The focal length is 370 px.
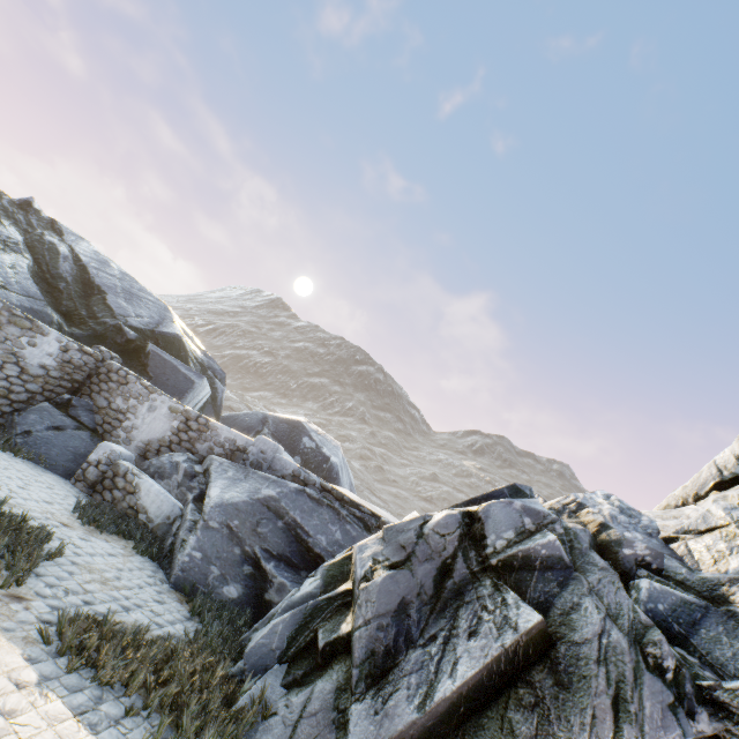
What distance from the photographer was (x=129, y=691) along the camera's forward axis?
394cm

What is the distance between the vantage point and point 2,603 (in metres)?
4.25

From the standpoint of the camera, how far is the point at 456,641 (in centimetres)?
418

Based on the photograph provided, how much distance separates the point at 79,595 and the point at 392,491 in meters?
48.1

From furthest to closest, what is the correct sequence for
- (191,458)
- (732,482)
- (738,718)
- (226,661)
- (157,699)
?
(191,458) → (732,482) → (226,661) → (157,699) → (738,718)

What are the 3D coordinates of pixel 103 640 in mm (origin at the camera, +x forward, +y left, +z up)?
(4566, 3289, -3346)

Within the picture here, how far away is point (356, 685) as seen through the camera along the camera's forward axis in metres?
4.16

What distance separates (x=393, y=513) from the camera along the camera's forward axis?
4150 centimetres

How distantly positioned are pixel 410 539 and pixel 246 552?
13.2 ft

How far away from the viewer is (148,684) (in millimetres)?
4137

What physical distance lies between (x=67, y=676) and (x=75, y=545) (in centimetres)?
328

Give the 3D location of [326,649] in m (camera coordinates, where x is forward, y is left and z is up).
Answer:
(4.80, 0.56, -3.64)

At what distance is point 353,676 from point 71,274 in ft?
57.4

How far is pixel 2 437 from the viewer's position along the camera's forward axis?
9.05 m

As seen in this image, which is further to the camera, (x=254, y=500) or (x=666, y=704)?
(x=254, y=500)

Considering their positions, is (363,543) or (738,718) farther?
(363,543)

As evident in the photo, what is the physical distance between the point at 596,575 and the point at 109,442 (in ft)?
35.7

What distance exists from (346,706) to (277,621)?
68.2 inches

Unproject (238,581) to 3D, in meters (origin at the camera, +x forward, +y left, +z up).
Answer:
(7.27, 2.58, -4.17)

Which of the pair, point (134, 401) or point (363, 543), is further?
point (134, 401)

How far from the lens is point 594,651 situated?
3.80 m

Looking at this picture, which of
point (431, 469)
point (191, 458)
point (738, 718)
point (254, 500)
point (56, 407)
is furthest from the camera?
point (431, 469)

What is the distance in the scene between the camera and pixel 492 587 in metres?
4.69
